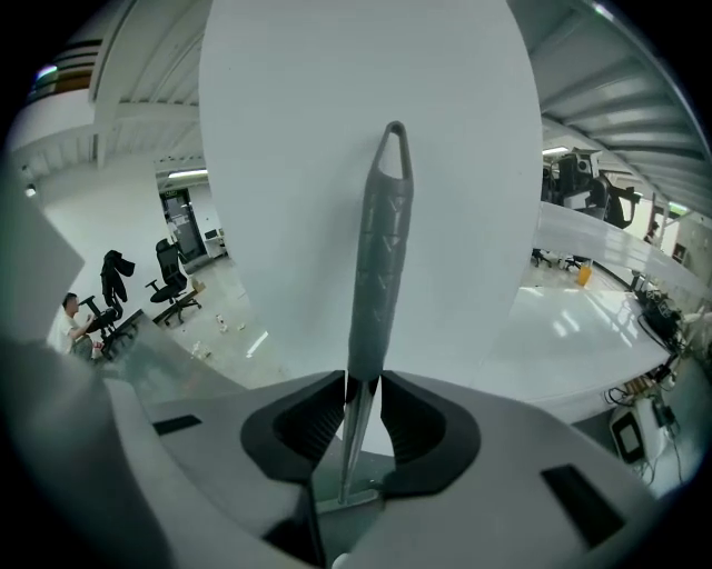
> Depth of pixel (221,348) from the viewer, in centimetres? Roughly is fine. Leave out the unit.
132
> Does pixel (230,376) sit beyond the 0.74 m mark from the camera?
yes
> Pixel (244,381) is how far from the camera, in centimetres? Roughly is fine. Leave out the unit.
104
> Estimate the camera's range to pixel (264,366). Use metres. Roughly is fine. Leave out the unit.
1.17
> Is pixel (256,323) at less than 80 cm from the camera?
no
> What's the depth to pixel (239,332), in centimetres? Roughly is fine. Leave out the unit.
152
